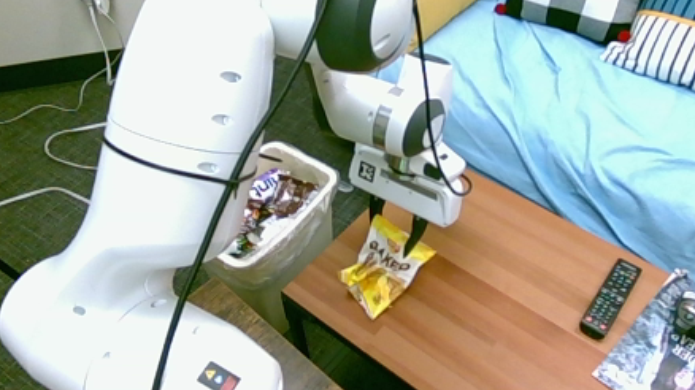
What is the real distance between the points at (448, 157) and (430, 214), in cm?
9.7
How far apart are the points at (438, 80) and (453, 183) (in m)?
0.167
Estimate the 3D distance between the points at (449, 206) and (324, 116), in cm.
24.4
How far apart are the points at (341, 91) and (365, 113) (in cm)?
4.6
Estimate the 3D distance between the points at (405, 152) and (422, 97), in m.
0.080
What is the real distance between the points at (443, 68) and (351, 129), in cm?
16.2
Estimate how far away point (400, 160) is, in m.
0.962
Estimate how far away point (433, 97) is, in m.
0.870
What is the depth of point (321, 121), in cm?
88.8
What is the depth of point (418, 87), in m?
0.862
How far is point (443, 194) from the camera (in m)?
0.959
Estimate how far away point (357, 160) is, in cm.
104.5
